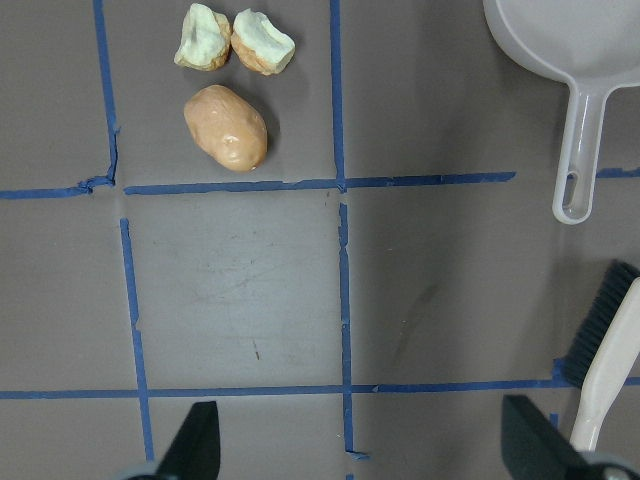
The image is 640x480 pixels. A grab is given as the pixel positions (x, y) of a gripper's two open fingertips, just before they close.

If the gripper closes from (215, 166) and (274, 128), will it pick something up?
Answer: Yes

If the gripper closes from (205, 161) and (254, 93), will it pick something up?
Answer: Yes

